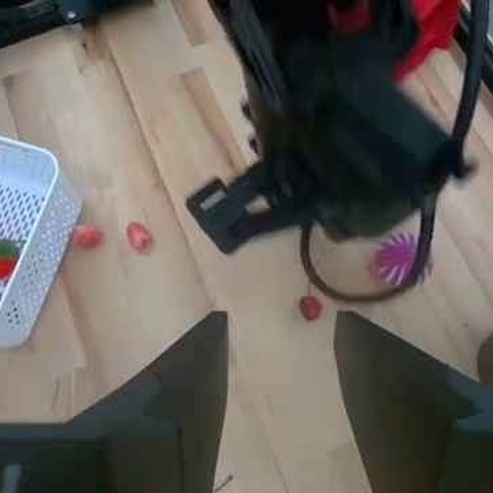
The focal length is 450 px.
Q: Please report the distance between the fingertips and the spiky purple ball. I need it in inches. No need to be exact. Write numbers in words.
A: thirteen inches
Q: Is the stemmed red cherry sitting left or right of the fingertips?
A: right
Q: How far to go forward till I'm level with the stemmed red cherry in inches? No need to be exact. Write numbers in words.
A: twelve inches
